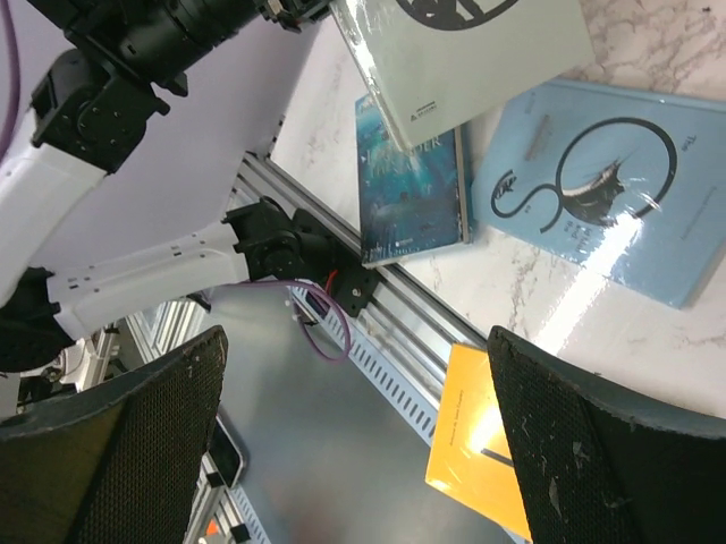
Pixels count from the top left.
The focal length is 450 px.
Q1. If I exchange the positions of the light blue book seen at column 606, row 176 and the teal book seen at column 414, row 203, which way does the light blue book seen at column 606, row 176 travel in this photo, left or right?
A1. left

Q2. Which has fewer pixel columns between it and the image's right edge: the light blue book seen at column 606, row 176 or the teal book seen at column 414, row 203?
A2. the light blue book

